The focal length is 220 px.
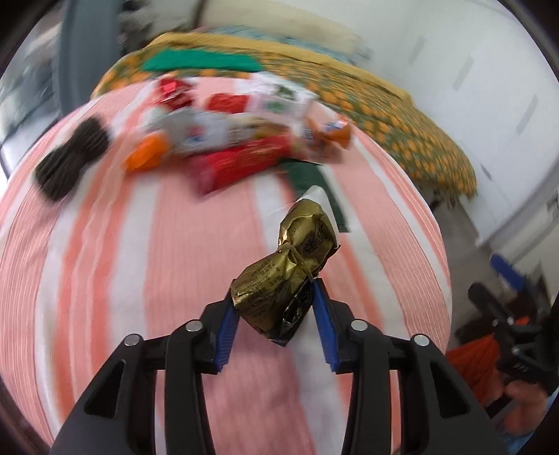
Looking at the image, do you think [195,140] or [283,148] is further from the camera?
[283,148]

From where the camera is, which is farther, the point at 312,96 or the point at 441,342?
the point at 312,96

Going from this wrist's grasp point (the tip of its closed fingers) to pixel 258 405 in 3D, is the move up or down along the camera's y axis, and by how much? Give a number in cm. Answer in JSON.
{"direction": "down", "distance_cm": 6.3}

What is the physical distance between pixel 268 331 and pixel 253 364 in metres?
0.030

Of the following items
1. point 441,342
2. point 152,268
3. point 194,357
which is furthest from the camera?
point 441,342

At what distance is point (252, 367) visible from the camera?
0.107 meters

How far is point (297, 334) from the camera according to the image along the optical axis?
0.415 ft

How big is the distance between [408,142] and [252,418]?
2.735 ft

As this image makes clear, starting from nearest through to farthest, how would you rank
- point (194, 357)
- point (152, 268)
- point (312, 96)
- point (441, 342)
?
point (194, 357) → point (152, 268) → point (441, 342) → point (312, 96)

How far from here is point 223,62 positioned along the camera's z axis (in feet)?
1.504

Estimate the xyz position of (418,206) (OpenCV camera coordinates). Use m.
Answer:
(0.210, -0.042, 0.272)

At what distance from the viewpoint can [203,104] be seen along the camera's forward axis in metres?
0.280

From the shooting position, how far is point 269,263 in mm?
101

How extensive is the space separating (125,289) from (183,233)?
6.0 cm

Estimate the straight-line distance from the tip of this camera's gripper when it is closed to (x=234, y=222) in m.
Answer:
0.066

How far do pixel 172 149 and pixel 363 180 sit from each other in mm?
229

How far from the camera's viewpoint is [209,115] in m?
0.161

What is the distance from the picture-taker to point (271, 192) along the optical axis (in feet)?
0.647

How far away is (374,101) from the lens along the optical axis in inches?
26.47

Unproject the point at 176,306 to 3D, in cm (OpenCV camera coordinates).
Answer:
(-6.3, 4.4, 11.6)

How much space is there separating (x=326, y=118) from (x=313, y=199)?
0.335m

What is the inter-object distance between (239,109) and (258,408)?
11.99 inches

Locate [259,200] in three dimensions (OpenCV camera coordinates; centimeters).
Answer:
(-1.7, -3.0, 18.7)

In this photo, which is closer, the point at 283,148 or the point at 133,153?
the point at 133,153

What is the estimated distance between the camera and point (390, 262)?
0.617 ft

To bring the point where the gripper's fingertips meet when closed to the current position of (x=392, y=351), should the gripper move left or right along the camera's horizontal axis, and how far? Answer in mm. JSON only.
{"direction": "right", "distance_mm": 44}

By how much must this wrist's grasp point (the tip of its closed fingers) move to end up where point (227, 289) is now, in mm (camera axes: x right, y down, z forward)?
(-33, 1, 2)
